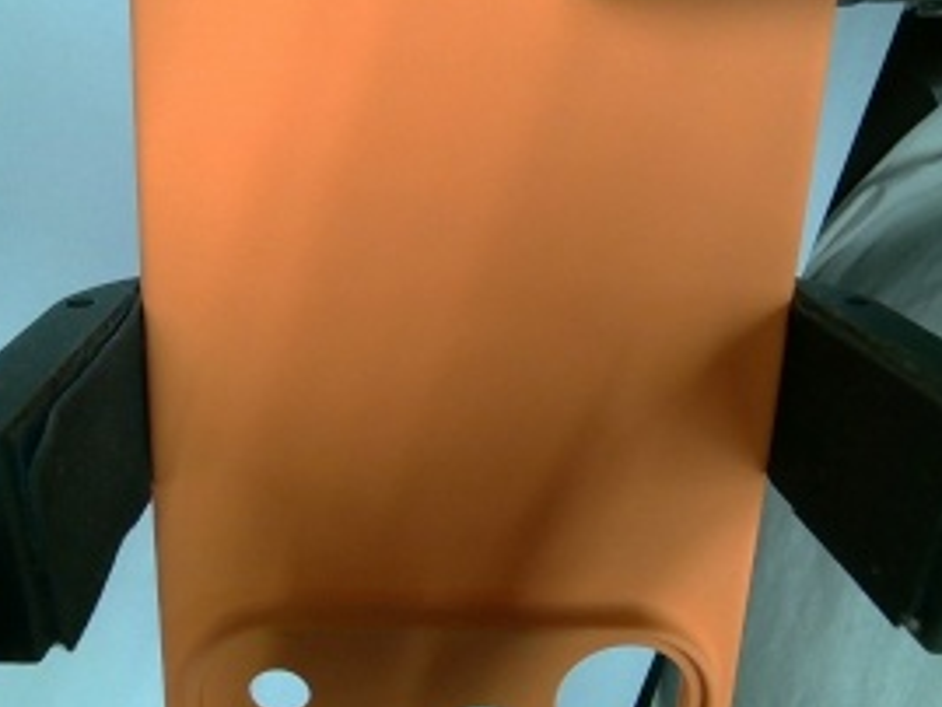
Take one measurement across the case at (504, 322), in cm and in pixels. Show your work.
Real size ~ 7.0 cm
Edges: (148, 322), (782, 322)
Size in the image = 782 - 148 = 634 px
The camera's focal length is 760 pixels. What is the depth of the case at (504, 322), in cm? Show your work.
Depth = focal length * real size / size in the image = 760 * 7.0 / 634 = 8.4 cm
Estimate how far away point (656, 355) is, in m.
0.084
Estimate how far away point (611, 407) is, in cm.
8.6
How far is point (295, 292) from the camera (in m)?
0.082
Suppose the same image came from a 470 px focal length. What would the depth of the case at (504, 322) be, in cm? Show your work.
Depth = focal length * real size / size in the image = 470 * 7.0 / 634 = 5.2 cm
